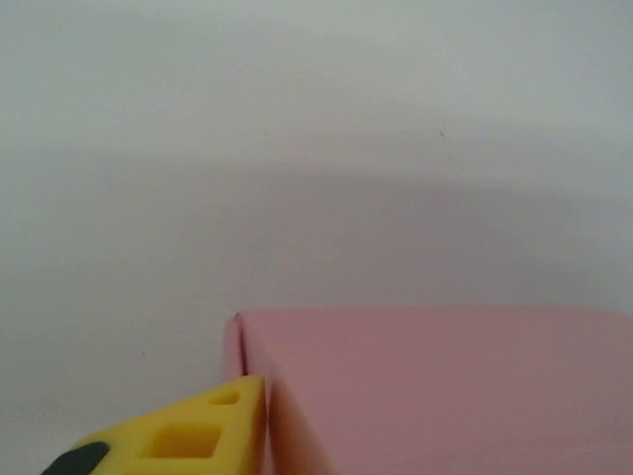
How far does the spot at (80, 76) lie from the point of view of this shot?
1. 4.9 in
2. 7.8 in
2
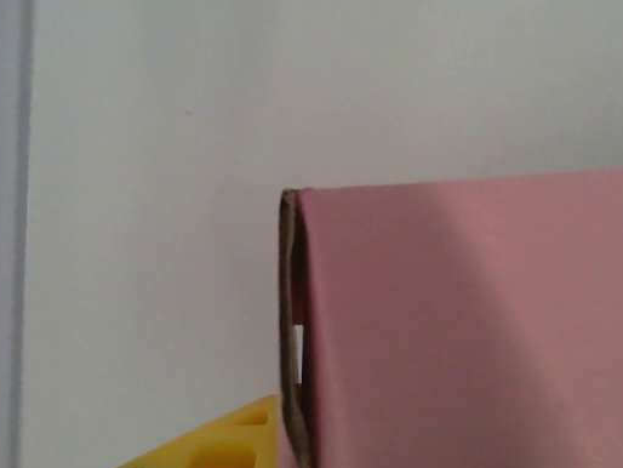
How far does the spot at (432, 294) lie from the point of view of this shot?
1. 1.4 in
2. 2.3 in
2
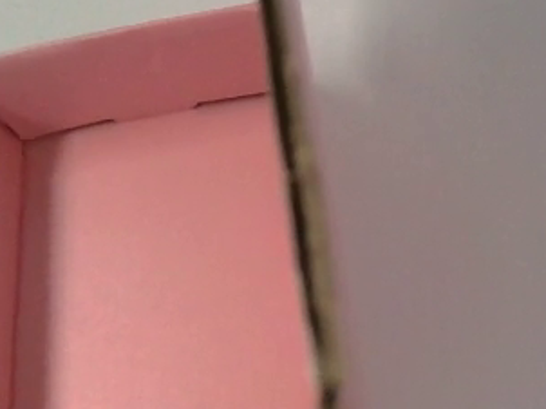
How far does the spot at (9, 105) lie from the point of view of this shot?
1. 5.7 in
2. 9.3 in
2
